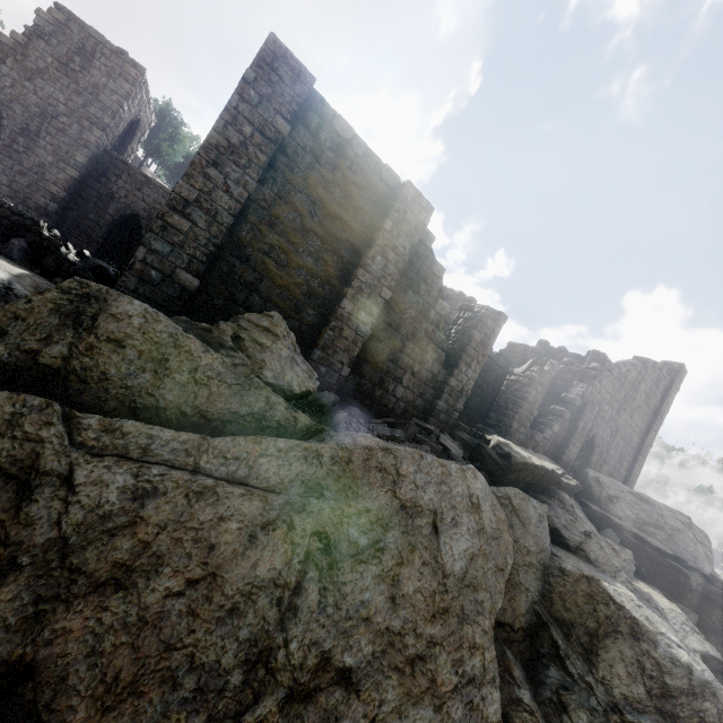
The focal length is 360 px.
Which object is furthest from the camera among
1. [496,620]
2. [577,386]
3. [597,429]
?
[597,429]

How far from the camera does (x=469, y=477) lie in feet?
26.2

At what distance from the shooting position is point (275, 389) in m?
7.32

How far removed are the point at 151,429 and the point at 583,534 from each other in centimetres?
1218

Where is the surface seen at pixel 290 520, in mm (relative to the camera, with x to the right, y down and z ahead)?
(-1125, 2530, 5762)

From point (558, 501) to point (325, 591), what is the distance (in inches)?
451

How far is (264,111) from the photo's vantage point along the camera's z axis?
27.5 ft

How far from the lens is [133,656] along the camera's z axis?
429 centimetres

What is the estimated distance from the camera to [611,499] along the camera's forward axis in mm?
17156

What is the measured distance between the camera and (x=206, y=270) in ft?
28.3

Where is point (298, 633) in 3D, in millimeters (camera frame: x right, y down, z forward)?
(-896, 3881, 5164)

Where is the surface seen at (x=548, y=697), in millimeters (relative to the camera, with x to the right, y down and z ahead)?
(3719, 6686, 7191)

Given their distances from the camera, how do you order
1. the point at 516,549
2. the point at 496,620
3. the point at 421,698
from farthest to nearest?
the point at 516,549 → the point at 496,620 → the point at 421,698

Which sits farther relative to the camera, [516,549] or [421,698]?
[516,549]

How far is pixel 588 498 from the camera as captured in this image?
17.6 meters

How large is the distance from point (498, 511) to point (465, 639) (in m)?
2.58

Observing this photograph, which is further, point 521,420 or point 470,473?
point 521,420

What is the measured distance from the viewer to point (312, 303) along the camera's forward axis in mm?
10172

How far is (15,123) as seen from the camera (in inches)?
693

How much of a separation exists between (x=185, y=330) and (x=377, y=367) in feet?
20.7

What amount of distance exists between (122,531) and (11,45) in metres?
25.3

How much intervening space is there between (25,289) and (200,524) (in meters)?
5.24

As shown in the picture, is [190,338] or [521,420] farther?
[521,420]
